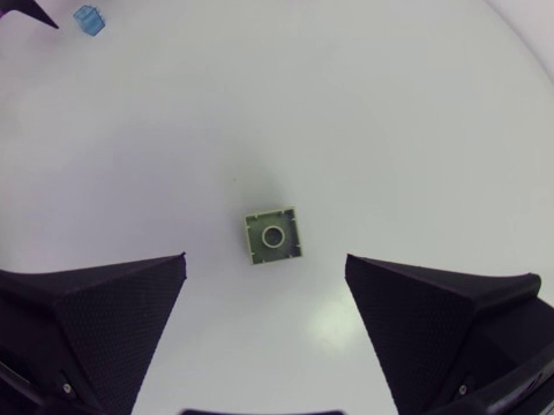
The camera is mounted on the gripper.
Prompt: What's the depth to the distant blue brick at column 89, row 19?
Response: 6.8 inches

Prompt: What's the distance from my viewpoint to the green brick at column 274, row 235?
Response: 6.4 inches

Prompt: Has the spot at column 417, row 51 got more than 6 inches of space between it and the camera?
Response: yes

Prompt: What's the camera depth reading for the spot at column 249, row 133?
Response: 7.4 inches

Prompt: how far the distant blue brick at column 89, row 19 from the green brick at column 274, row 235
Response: 11.8 inches

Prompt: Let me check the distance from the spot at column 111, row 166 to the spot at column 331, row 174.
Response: 6.7 inches

